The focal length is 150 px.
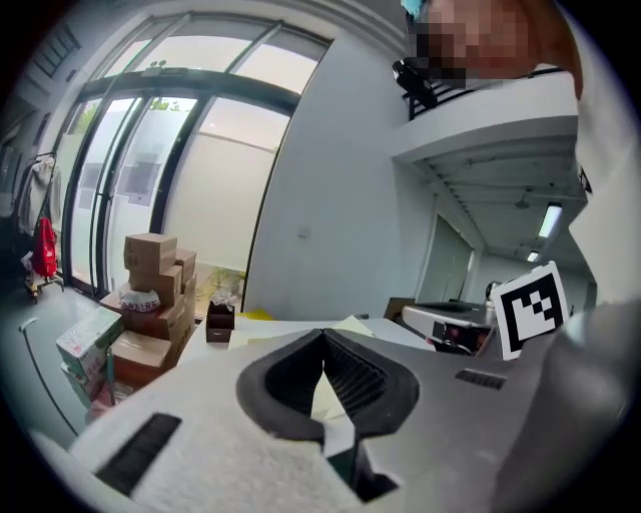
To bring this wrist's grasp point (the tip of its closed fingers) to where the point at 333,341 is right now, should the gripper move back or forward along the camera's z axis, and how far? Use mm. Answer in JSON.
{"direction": "back", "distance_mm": 18}

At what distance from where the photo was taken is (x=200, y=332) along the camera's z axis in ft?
1.457

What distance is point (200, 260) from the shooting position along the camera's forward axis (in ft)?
4.023

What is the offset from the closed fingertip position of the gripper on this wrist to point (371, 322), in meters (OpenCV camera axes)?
(0.335, 0.398, 0.831)

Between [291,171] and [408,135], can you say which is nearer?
[291,171]

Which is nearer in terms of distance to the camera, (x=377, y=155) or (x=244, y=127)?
(x=244, y=127)

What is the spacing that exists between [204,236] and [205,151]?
2.730ft

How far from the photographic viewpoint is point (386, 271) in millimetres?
1708

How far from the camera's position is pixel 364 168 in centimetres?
139.1

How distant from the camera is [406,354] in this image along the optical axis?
0.213 feet

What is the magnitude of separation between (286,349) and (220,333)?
0.537 m

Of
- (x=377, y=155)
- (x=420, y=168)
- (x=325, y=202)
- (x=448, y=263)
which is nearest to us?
(x=325, y=202)

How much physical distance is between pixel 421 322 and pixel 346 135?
1.686 m

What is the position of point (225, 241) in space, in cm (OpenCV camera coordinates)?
(-89.2, -12.6, 129.5)

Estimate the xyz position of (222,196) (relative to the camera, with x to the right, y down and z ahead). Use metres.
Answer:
(-0.907, -0.546, 1.218)

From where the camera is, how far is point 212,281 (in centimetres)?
130.4

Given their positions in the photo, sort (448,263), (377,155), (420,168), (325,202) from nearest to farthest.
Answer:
(325,202)
(377,155)
(420,168)
(448,263)

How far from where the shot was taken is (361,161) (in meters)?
1.367

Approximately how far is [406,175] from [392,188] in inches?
14.67

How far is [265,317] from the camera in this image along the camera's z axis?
3.424 ft

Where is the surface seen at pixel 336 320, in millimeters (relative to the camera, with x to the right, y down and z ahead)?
(167, 686, 1517)

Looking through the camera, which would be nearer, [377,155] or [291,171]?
[291,171]

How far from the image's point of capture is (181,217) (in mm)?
1089

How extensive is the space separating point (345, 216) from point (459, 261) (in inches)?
146.35

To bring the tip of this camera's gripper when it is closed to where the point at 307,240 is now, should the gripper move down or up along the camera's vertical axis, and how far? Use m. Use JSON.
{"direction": "up", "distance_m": 0.175}

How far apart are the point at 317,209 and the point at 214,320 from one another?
108.4 cm

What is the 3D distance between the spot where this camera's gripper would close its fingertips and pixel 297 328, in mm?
663
